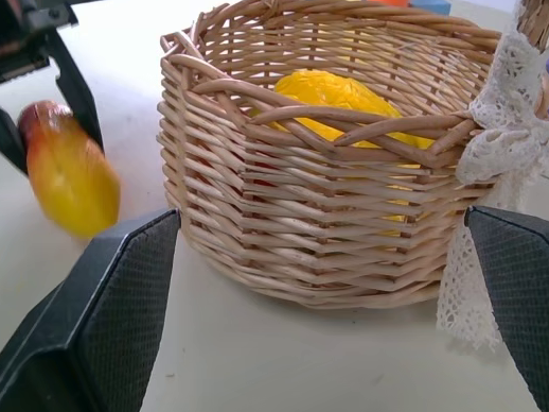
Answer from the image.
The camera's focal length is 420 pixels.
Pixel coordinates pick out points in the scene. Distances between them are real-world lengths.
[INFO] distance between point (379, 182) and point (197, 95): 0.08 m
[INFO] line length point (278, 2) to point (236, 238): 0.17 m
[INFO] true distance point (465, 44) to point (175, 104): 0.18 m
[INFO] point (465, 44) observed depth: 0.25 m
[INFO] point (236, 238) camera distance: 0.18 m
